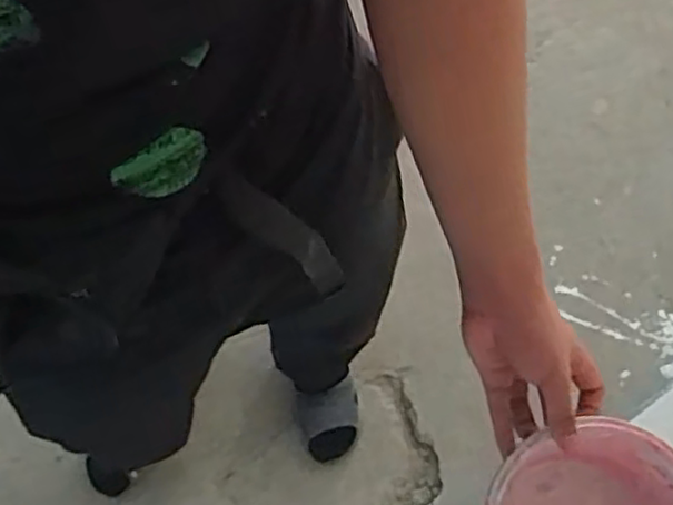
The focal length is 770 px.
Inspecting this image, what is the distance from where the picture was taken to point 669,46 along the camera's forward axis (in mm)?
1555

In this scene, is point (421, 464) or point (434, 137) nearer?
point (434, 137)

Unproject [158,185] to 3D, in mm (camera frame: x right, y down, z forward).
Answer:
(-91, -34, 406)

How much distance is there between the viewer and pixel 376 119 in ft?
1.858

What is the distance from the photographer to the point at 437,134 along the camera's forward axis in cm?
48.3

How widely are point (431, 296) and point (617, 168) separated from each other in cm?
45.5

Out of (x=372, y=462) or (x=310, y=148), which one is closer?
(x=310, y=148)

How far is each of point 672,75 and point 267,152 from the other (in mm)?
1329

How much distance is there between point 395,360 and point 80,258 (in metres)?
1.042

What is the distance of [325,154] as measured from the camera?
0.511 metres

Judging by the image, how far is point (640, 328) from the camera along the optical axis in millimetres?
1396

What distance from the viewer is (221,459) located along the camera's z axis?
4.334 ft

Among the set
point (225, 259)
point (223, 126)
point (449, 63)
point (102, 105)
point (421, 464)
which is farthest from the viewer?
point (421, 464)

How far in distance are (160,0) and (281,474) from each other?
1113mm

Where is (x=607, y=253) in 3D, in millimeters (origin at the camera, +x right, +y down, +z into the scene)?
(527, 2, 1476)

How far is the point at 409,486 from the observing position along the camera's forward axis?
1331 mm

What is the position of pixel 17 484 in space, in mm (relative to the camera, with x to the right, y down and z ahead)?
(-527, 385, 1295)

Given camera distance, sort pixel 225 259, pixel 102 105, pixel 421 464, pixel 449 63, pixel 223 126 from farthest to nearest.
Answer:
pixel 421 464 > pixel 225 259 > pixel 449 63 > pixel 223 126 > pixel 102 105

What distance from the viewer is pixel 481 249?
525 mm

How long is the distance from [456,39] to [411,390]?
1016 mm

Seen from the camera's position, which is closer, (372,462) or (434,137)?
(434,137)

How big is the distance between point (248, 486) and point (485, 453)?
0.411 meters

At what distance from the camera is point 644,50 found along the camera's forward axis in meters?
1.551
